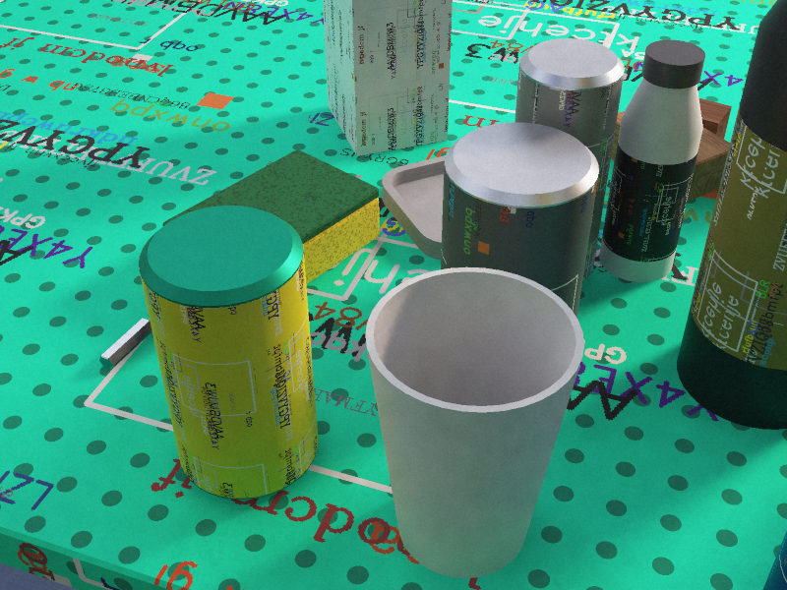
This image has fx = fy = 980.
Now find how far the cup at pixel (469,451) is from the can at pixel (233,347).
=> 103 mm
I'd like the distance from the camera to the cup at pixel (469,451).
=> 349 mm
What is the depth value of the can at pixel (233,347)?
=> 384 mm
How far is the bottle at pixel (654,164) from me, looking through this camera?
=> 519 mm
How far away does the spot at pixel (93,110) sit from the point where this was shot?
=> 732 mm
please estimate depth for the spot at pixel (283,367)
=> 404 mm
